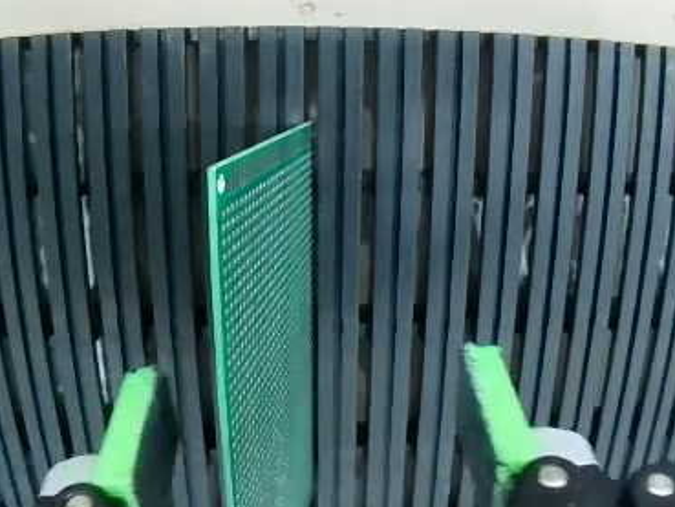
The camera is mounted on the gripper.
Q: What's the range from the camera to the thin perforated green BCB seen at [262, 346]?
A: 14.3 centimeters
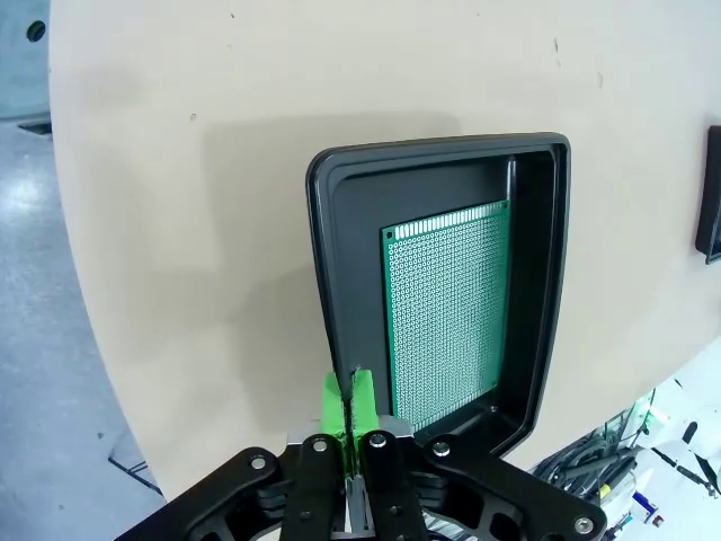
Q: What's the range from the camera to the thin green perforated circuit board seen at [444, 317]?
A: 19.0 centimeters
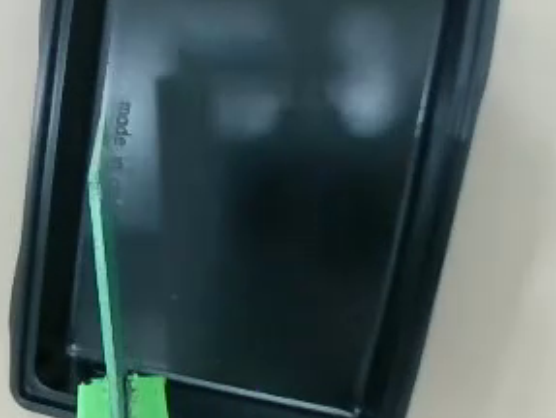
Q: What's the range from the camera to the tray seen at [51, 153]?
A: 21.9 centimeters
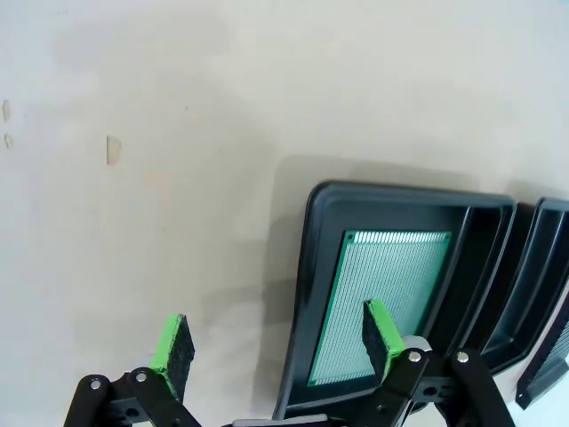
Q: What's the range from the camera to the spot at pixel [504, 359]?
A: 26.0 centimeters
